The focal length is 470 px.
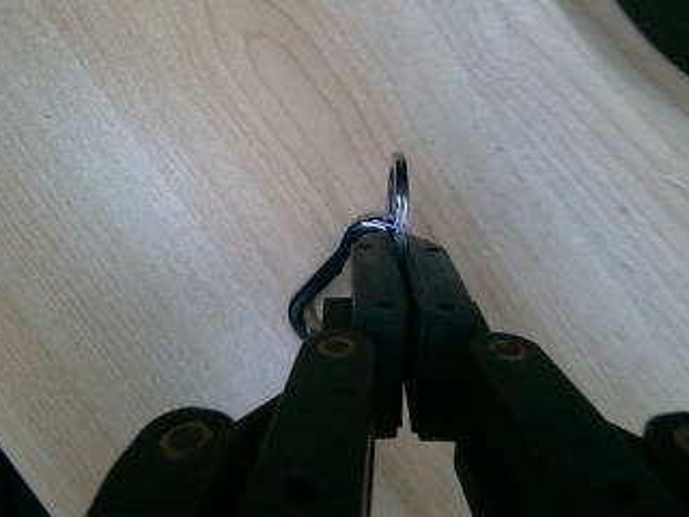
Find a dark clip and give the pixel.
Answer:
[313, 300]

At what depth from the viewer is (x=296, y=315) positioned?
0.139 meters

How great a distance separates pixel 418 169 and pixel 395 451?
0.277 feet

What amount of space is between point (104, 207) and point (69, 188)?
0.012 metres

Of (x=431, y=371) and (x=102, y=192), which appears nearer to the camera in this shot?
(x=431, y=371)

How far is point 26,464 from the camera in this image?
14.6 cm

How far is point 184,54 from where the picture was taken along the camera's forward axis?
140 mm

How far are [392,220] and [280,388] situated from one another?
0.061 meters

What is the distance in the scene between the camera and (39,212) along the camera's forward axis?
143mm

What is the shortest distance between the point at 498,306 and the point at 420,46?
0.262ft

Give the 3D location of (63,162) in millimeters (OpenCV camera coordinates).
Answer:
(-85, -29, 143)

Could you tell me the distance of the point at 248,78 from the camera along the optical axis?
0.139m

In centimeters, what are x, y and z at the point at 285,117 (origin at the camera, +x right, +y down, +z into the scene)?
(-1.7, -4.2, 13.9)

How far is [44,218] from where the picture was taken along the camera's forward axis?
0.470ft

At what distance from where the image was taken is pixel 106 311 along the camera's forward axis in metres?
0.143

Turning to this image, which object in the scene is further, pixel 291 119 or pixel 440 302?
pixel 291 119

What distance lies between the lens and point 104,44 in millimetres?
141

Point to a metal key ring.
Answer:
(399, 194)
